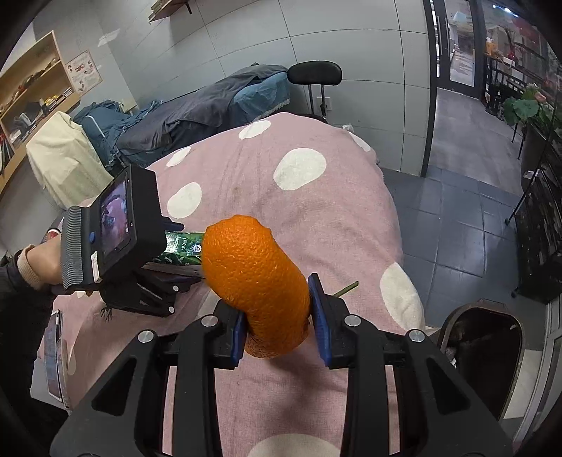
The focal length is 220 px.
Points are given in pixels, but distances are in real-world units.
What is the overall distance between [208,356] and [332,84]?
44.07 inches

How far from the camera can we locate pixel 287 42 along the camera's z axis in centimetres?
89.3

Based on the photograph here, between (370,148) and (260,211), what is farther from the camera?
(370,148)

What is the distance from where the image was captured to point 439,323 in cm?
64.7

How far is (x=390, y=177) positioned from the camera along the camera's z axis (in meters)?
1.215

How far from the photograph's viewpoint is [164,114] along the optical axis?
1214 mm

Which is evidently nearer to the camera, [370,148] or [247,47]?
[370,148]

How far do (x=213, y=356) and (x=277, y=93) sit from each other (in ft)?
3.568

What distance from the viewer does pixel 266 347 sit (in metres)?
0.092

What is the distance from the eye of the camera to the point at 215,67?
1238mm

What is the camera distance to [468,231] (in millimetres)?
838

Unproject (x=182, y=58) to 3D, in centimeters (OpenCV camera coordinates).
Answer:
(-84.0, -142.2, 125.5)

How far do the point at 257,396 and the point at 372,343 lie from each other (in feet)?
0.377

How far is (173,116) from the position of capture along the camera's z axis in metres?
0.806

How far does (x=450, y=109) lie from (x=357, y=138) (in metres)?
3.065

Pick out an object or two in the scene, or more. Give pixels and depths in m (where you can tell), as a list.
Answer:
- shelf [32, 88]
- dark bin [485, 352]
- black chair [314, 74]: 0.876 m
- small green stem [346, 289]: 0.164 m

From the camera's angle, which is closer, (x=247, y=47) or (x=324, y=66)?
(x=324, y=66)

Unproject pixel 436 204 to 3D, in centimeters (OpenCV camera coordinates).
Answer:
(87.9, -13.4, 100.3)
